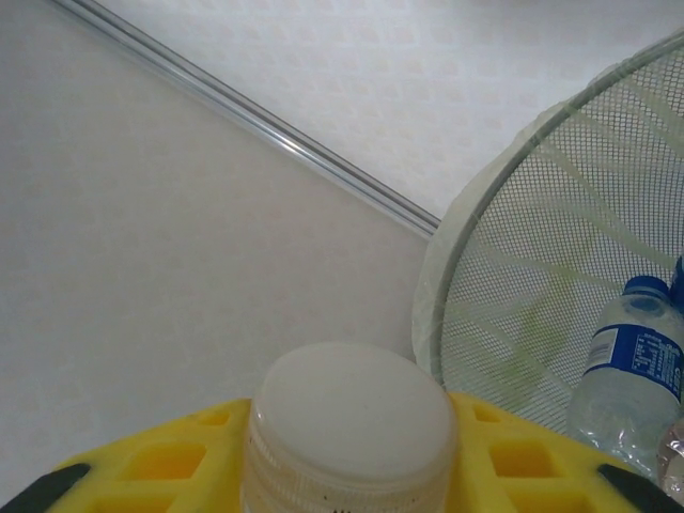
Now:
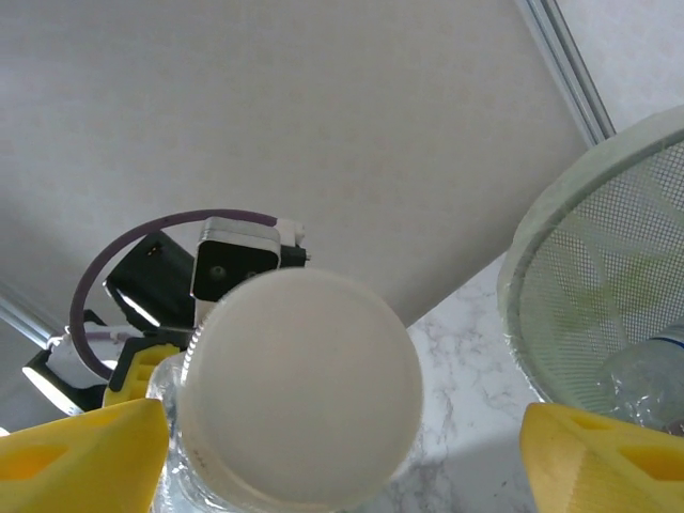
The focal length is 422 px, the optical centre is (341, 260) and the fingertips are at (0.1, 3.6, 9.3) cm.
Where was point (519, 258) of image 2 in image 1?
[429, 365]
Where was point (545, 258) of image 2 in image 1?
[451, 354]
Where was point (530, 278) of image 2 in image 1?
[450, 381]
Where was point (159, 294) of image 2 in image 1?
out of view
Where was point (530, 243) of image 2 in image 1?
[431, 347]
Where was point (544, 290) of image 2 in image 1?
[469, 384]
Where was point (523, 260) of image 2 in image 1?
[433, 367]
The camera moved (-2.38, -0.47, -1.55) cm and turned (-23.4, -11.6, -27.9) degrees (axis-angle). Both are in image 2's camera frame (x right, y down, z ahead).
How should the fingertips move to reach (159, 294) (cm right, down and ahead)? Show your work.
Match in image 1: out of view, so can't triangulate
Depth by eye ≈ 28.8 cm
Right of the camera = (x - centre x) * depth / focal length = (159 - 341) * 28.8 / 422 = -12.4 cm
Down from the camera = (y - centre y) * depth / focal length = (294 - 260) * 28.8 / 422 = 2.3 cm
Offset = (right, down, depth) - fingertips = (-12.4, 2.3, 28.8) - (0.1, 3.6, 9.3) = (-12.5, -1.3, 19.5) cm
Between the fingers? no
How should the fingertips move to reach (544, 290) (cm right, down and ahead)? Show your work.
Match in image 1: (469, 384)
Lens distortion: small, but the point shifts too little to triangulate reliably
Depth by eye ≈ 29.9 cm
Right of the camera = (x - centre x) * depth / focal length = (544 - 341) * 29.9 / 422 = 14.4 cm
Down from the camera = (y - centre y) * depth / focal length = (290 - 260) * 29.9 / 422 = 2.1 cm
Offset = (right, down, depth) - fingertips = (14.4, 2.1, 29.9) - (0.1, 3.6, 9.3) = (14.3, -1.5, 20.6) cm
Between the fingers? no
